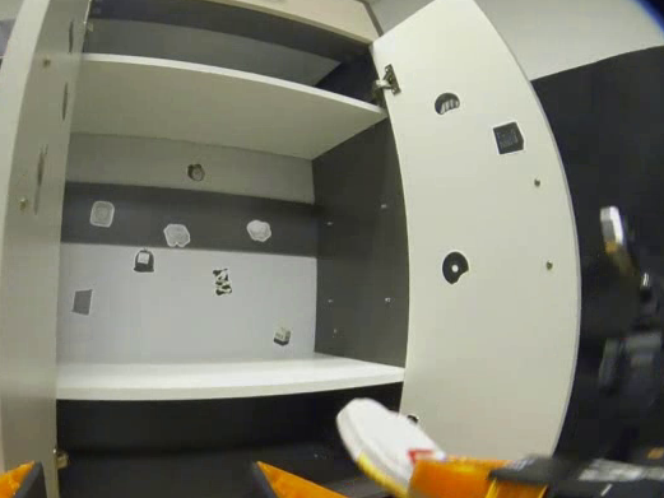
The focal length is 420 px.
<question>Pixel (x=10, y=125) is how far from the camera?</question>
<answer>112 mm</answer>
<question>distance from camera to pixel (x=130, y=306)?</question>
<answer>582 mm</answer>
<question>Tell me which of pixel (x=451, y=401) and pixel (x=195, y=41) sits nearer to the lens.</question>
<answer>Pixel (x=451, y=401)</answer>
<question>Pixel (x=93, y=117) is how far from pixel (x=374, y=152)?</question>
<answer>460 mm</answer>
<question>what is distance of pixel (x=361, y=259) to the camera</question>
<answer>675 mm</answer>
<question>please estimate depth for pixel (x=374, y=152)</question>
<answer>664 mm</answer>
<question>Please report the distance between the lens and pixel (x=93, y=117).</question>
<answer>545 mm</answer>
